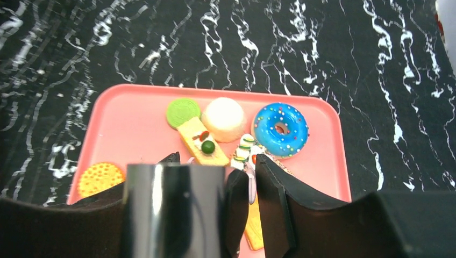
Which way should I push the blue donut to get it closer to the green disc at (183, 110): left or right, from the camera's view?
left

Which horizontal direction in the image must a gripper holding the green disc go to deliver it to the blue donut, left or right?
right

